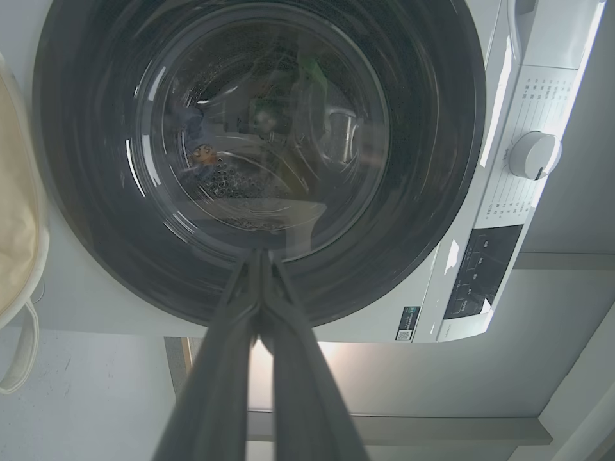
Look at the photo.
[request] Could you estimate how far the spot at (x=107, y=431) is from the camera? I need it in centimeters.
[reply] 92.3 cm.
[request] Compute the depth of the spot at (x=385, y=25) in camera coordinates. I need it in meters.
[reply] I'd say 0.324 m.
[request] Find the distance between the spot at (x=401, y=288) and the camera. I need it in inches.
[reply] 19.3 in or so.
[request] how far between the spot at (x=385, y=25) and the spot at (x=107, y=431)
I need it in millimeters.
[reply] Best guess: 1262 mm.
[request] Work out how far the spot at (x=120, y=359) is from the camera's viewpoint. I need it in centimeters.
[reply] Roughly 98.7 cm from the viewpoint.
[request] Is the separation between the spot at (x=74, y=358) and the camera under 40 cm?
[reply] No.
